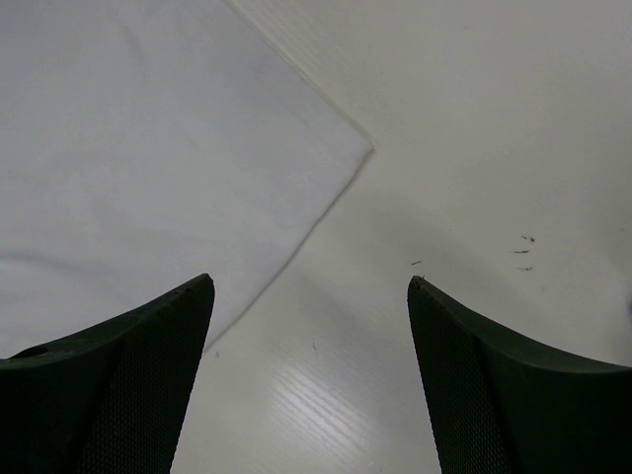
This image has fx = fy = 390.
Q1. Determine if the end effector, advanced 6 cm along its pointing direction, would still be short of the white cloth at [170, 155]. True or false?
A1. true

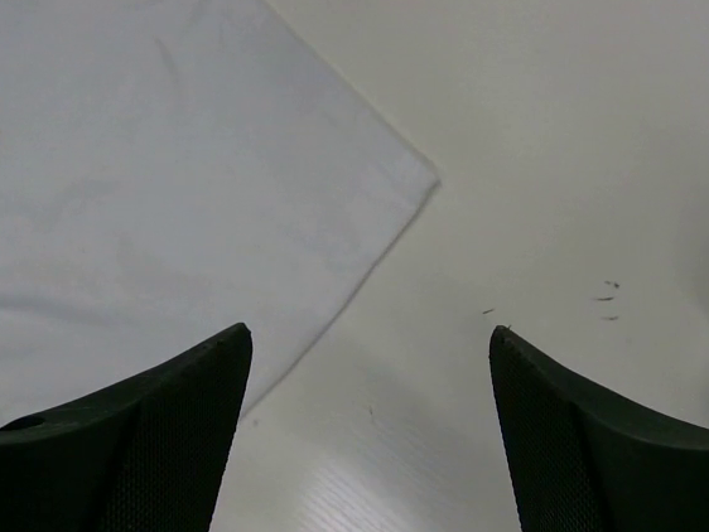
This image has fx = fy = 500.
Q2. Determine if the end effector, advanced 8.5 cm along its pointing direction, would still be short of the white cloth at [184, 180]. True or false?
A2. true

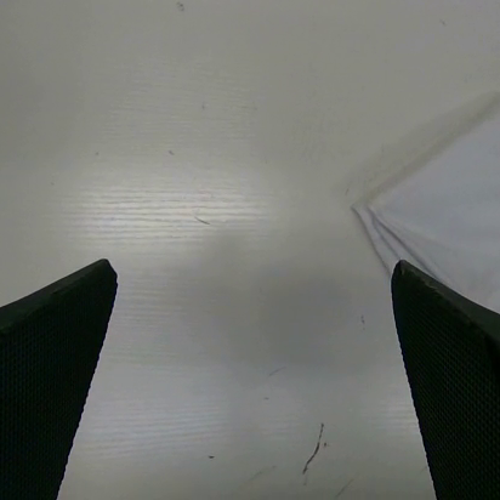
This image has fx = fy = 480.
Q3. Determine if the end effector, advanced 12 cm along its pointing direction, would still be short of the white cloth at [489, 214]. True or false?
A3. true

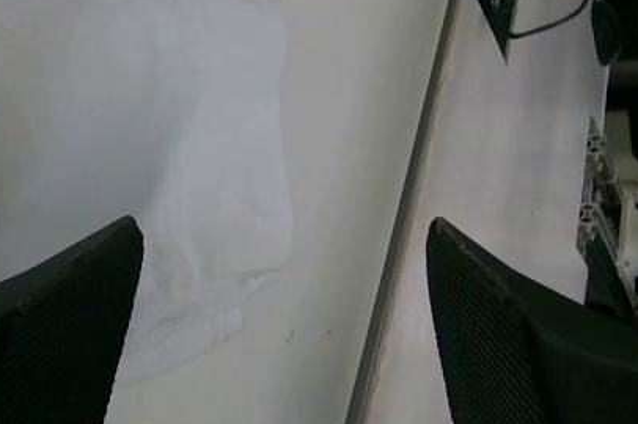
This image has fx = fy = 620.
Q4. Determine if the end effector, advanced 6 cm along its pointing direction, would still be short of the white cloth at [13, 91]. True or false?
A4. true

